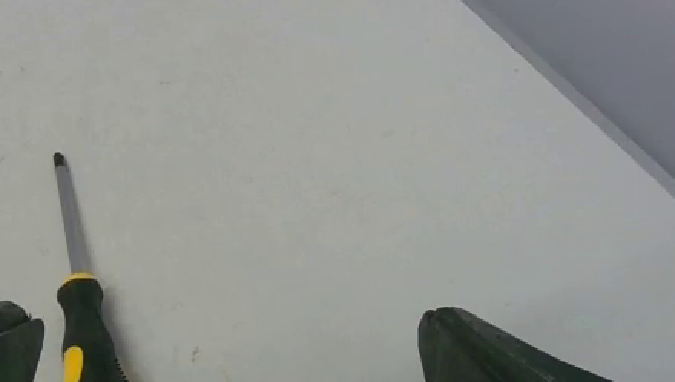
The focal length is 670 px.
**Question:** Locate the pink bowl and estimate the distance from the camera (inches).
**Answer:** no pink bowl visible

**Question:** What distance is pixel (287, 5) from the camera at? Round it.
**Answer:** around 17 inches

